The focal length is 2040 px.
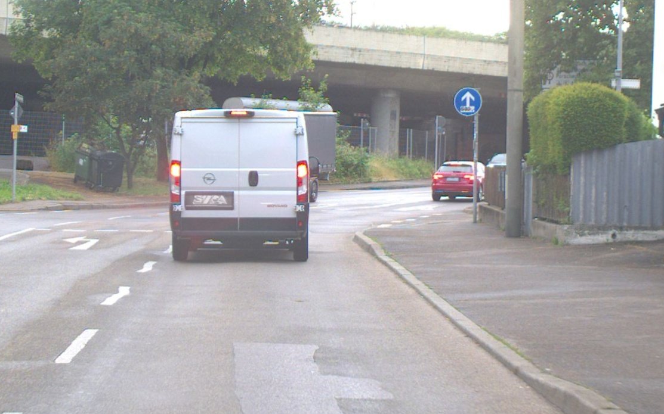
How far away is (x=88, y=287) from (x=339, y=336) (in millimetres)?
6444

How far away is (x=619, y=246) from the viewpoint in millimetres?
30989

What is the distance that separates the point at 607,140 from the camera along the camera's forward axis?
32065 millimetres

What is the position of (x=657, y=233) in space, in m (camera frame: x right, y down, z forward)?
(5.06, 0.41, 32.00)

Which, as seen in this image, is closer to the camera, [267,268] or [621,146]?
[267,268]

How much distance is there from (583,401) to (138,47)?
2316 inches

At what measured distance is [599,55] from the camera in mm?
64458

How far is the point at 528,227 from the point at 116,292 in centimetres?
1497

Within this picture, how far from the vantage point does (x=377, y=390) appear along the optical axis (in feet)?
45.0

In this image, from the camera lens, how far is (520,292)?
23.4 meters

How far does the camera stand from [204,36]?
71.2 metres

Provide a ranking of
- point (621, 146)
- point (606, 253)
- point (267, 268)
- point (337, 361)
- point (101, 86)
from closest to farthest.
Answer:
1. point (337, 361)
2. point (267, 268)
3. point (606, 253)
4. point (621, 146)
5. point (101, 86)

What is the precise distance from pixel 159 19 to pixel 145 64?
187cm

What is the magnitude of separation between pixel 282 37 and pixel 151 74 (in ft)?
21.7

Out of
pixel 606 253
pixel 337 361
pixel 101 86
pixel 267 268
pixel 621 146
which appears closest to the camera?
pixel 337 361

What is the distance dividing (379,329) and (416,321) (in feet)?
3.66

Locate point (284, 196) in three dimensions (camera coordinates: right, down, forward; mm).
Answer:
(-674, -143, 28951)

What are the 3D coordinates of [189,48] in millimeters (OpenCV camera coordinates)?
(-4941, -5478, 70824)

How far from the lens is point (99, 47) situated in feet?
234

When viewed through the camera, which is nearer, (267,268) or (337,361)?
(337,361)

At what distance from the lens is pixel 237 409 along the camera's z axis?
12.4 meters

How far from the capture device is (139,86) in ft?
232
